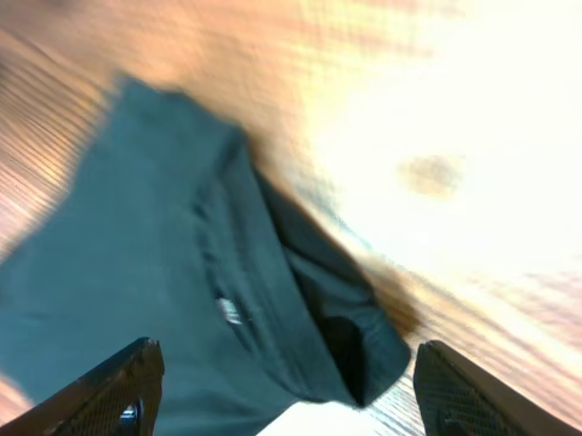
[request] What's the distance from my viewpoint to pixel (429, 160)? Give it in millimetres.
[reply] 175 millimetres or so.
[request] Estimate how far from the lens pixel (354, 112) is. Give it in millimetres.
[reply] Estimated at 184 millimetres.
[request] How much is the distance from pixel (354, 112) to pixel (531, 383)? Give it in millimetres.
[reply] Just about 140 millimetres.
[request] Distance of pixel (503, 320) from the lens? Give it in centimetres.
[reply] Pixel (503, 320) sits about 16.8 centimetres away.
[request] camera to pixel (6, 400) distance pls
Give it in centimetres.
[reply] 26.4 centimetres from the camera.
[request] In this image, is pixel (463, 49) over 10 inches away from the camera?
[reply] No
